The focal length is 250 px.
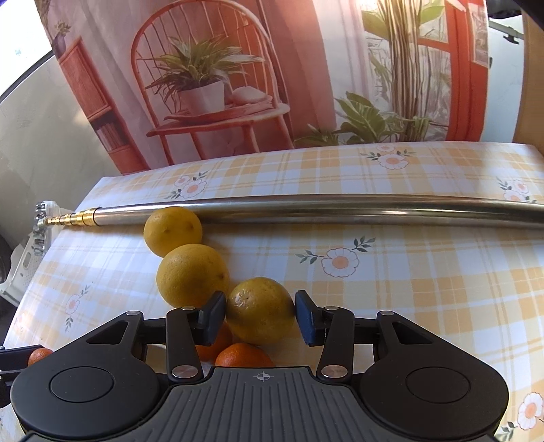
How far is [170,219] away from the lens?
225 millimetres

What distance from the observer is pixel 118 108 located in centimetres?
66.1

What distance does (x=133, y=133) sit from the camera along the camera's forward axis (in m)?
0.733

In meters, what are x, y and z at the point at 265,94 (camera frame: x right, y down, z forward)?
(0.011, -0.349, 0.552)

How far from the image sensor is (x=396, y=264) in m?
0.188

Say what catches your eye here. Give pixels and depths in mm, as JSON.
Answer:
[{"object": "worktop", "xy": [408, 272], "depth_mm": 181}, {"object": "lemon", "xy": [259, 309], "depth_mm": 128}, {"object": "metal pole", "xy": [340, 207], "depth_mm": 213}]

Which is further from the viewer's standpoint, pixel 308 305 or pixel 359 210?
pixel 359 210

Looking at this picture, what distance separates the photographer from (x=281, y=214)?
0.234 meters

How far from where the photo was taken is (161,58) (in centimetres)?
50.9

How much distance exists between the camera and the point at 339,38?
0.390 meters

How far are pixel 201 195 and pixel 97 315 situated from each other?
202 mm

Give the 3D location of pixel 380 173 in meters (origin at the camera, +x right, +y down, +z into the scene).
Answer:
(0.139, -0.074, 0.267)

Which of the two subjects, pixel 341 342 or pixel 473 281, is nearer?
pixel 341 342

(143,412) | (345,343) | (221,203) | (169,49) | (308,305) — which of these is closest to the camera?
(143,412)

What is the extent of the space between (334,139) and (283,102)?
161 mm

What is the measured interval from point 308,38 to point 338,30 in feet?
0.225

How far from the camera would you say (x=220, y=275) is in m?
0.186

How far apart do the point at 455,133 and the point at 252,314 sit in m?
0.623
